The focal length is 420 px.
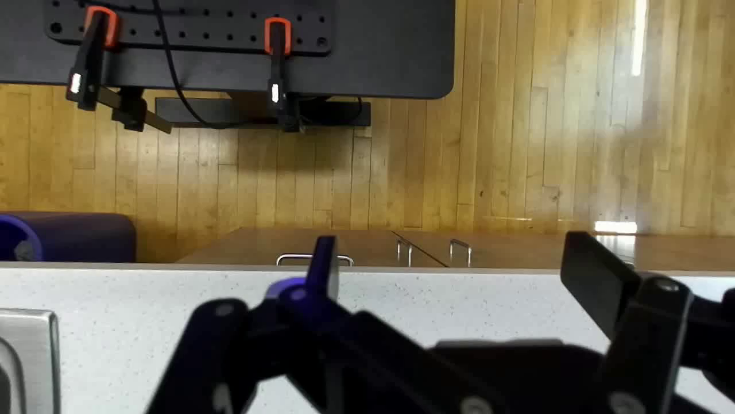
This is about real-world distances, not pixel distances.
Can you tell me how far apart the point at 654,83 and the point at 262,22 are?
4.859 ft

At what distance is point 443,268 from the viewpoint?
0.495 m

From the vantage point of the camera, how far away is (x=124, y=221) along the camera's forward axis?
1.212 meters

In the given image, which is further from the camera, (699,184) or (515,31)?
(699,184)

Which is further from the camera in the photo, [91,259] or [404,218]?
[404,218]

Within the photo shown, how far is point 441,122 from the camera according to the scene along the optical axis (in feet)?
4.445

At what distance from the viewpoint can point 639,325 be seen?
0.089m

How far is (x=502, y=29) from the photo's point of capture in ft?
4.496

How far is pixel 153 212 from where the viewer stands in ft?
4.110

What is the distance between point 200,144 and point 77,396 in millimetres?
931

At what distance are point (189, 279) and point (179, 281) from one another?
0.035 ft

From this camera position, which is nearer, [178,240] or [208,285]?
[208,285]

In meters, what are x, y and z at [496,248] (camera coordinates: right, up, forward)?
(0.291, -0.107, 0.977)

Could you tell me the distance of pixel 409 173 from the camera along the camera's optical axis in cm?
134.5

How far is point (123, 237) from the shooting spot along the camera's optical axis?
3.833 feet

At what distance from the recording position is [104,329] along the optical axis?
43.8cm

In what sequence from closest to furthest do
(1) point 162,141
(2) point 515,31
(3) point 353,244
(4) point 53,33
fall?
(4) point 53,33, (3) point 353,244, (1) point 162,141, (2) point 515,31

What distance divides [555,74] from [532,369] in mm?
1505

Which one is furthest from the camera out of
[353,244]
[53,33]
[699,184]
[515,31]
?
[699,184]

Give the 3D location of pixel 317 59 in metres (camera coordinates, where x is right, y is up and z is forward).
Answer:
(-0.061, 0.162, 0.476)

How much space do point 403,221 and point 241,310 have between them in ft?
4.097

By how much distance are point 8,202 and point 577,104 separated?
1.779 m

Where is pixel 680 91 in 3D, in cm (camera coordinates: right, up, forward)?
(107.0, 38.5, 145.3)
